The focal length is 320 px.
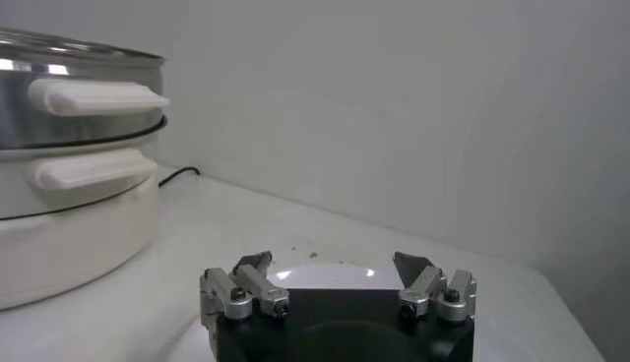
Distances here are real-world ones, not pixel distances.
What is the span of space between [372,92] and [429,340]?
0.434 metres

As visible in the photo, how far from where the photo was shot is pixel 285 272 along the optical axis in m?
0.368

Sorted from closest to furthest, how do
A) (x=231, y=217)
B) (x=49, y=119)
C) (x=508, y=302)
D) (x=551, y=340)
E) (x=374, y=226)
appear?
(x=49, y=119) < (x=551, y=340) < (x=508, y=302) < (x=231, y=217) < (x=374, y=226)

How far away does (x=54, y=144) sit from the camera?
24.9 cm

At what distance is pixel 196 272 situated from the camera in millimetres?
371

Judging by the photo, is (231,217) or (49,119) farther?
(231,217)

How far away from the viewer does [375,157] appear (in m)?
0.539

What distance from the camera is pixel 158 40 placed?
1.972 feet

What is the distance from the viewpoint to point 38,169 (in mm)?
241

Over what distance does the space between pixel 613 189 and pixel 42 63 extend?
66.1 centimetres

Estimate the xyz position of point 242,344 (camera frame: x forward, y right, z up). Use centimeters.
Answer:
(12.4, -2.9, -6.3)

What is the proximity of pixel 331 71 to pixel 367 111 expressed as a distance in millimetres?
88

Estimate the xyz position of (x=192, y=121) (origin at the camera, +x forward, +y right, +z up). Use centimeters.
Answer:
(62.8, -24.7, 11.9)

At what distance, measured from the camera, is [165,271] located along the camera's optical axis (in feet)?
1.201

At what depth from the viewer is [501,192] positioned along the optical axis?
496 mm

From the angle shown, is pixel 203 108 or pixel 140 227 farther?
pixel 203 108

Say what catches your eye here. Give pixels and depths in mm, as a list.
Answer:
- plate [325, 275]: 374 mm

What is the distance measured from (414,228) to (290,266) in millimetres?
248
